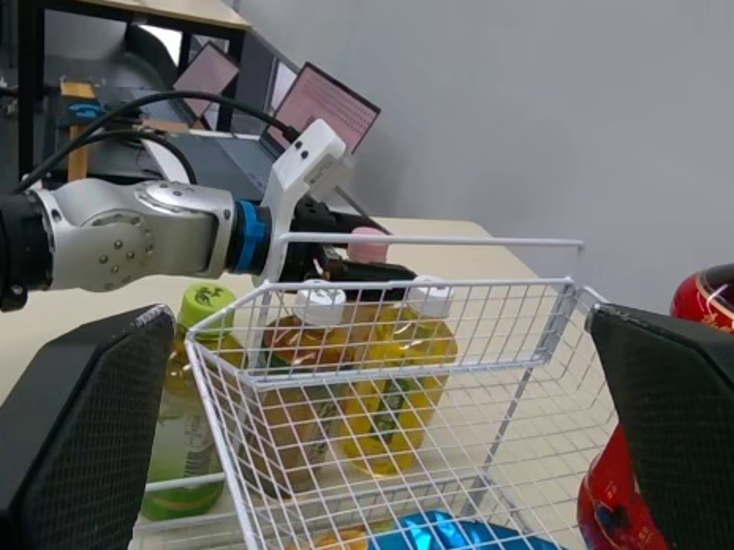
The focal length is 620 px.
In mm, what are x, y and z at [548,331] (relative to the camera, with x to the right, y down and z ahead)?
(113, 36, 396)

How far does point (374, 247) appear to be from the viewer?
0.390 m

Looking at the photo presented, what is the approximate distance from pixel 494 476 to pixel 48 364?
445mm

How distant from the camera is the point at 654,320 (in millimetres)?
92

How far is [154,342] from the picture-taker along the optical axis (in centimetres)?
9.2

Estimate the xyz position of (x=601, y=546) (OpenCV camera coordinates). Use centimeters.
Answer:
(8.2, 9.5, 22.1)

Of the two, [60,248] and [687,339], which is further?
[60,248]

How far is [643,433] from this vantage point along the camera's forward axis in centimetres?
9.1

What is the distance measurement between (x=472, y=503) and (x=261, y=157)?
901 millimetres

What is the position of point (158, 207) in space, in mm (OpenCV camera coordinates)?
(-120, -38, 348)

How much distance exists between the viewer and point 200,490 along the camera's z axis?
391 mm

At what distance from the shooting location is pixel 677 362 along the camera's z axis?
8.1 cm

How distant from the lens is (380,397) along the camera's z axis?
41.2 centimetres

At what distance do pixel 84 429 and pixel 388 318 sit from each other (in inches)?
12.85

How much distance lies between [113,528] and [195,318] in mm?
272

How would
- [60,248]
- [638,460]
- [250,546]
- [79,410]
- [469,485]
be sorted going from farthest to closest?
[469,485] > [60,248] > [250,546] > [638,460] > [79,410]

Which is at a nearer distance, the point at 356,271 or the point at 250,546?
the point at 250,546

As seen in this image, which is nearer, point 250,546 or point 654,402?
point 654,402

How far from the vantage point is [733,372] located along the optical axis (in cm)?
7.4

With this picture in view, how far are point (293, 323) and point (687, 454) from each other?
0.934ft

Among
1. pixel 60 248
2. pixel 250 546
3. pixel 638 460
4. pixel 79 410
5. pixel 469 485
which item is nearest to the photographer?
pixel 79 410

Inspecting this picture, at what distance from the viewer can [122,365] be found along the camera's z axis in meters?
0.078

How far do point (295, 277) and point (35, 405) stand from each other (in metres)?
0.327
